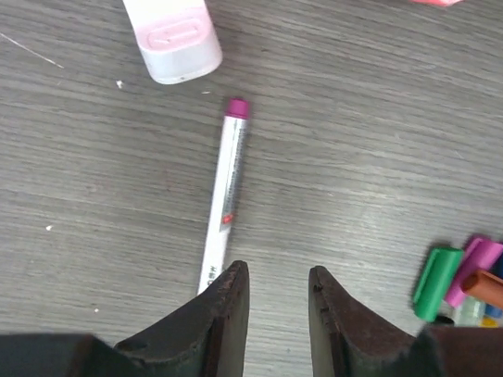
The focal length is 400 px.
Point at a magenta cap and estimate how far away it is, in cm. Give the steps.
Location: (484, 250)
Endpoints: (444, 298), (490, 240)
Size in the image = sqrt((490 - 444)**2 + (298 - 240)**2) = 74 px
Real size ~ 3.8 cm
Distance = focal length * real size / size in the image = 400 * 3.8 / 74 = 20.5 cm
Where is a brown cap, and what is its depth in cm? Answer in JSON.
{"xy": [484, 286], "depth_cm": 19.8}
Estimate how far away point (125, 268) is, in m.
0.19
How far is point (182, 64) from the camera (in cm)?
14.7
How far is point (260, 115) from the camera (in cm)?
18.2
